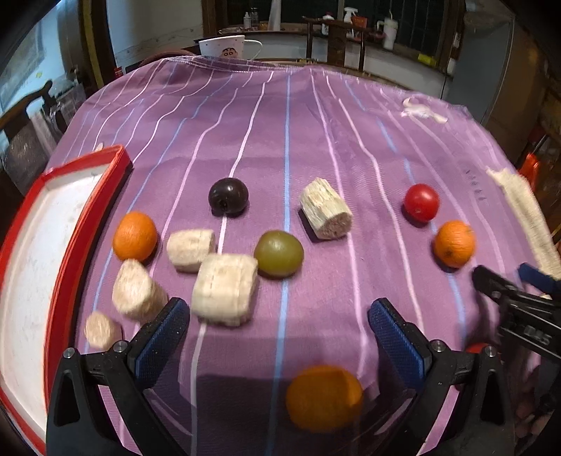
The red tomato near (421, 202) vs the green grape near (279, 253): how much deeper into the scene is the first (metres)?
0.025
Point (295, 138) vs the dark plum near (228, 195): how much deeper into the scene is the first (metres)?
0.068
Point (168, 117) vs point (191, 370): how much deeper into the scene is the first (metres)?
0.145
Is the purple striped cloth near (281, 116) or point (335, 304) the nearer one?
point (335, 304)
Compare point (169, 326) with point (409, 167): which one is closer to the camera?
point (169, 326)
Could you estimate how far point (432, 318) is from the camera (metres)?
0.103
